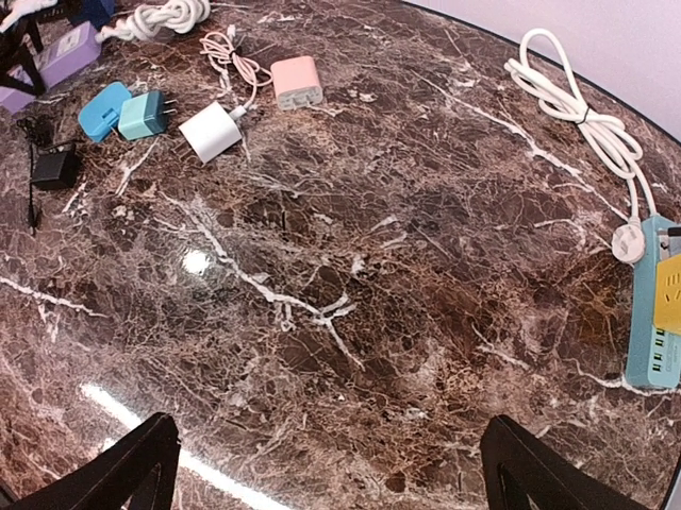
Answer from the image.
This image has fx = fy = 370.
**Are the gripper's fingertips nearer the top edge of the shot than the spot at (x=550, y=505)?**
yes

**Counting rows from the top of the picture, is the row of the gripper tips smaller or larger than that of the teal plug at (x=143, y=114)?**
larger

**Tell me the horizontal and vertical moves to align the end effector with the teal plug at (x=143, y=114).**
18.1 cm to the left, then 8.1 cm up

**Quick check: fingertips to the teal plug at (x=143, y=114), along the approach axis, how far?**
about 26.6 cm

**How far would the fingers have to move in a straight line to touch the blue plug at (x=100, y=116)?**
about 39.1 cm

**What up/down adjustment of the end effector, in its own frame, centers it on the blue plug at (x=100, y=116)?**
8.5 cm up

